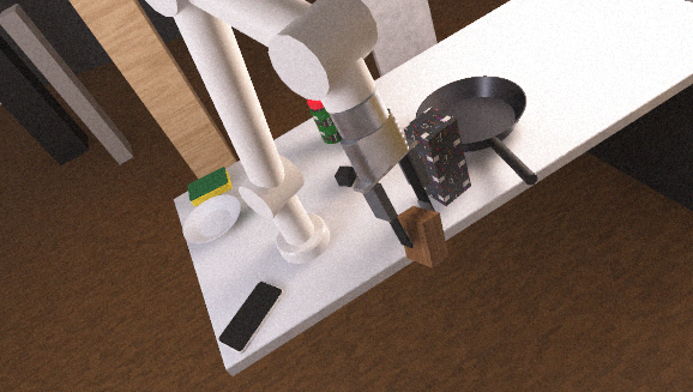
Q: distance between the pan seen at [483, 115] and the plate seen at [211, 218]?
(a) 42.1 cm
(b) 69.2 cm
(b) 69.2 cm
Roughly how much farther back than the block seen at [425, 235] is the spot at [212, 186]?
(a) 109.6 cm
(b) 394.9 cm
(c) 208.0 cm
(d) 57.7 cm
(d) 57.7 cm
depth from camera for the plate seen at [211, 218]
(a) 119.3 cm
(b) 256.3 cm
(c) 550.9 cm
(a) 119.3 cm
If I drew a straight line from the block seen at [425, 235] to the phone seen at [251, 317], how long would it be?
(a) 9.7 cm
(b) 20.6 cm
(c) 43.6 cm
(c) 43.6 cm
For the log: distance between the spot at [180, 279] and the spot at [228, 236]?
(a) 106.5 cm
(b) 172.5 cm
(a) 106.5 cm
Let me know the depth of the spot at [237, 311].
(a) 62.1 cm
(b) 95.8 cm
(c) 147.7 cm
(b) 95.8 cm
